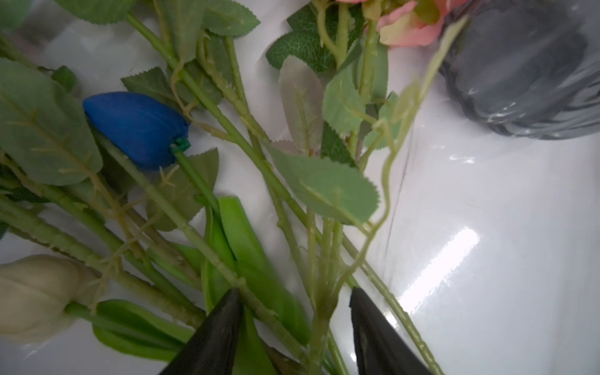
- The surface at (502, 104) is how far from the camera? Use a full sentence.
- The surface at (502, 104) is at a depth of 10.2 centimeters.
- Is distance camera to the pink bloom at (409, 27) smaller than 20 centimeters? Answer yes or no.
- Yes.
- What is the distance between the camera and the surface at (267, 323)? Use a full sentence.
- Looking through the camera, the surface at (267, 323) is about 10.0 centimeters away.
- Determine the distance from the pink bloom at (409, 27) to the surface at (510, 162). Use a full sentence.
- The actual distance between the pink bloom at (409, 27) and the surface at (510, 162) is close to 9.3 centimeters.
